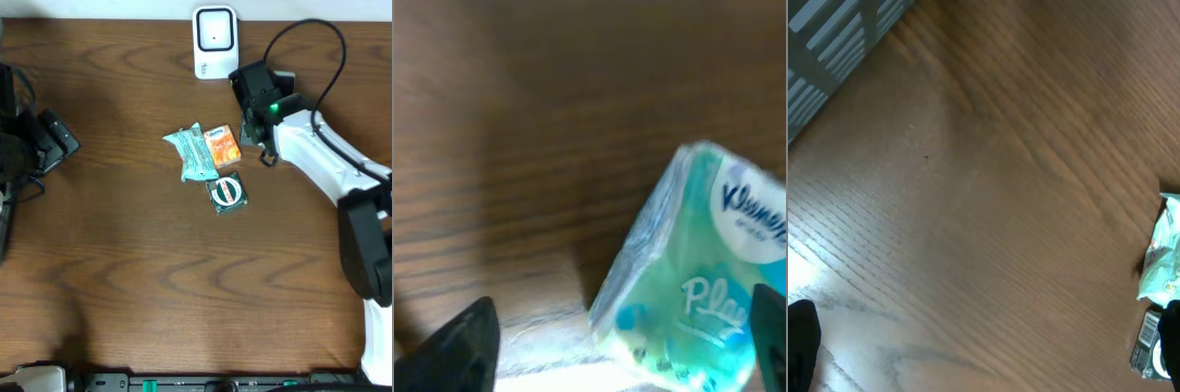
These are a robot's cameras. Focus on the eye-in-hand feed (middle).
the table at pixel 433,109/the tissue pack at pixel 706,271 closer to camera ... The tissue pack
pixel 398,132 distance from viewpoint ... 0.130 m
lens-to-pixel 556,171 distance ... 0.132 m
range the table at pixel 433,109 to the tissue pack at pixel 706,271 ... 0.109 m
pixel 424,225 → pixel 727,229 length ... 0.103 m
pixel 530,241 distance to camera ... 0.131 m
pixel 727,229-pixel 412,39 closer to camera ... Pixel 727,229
pixel 449,133 range from camera ... 0.130 m
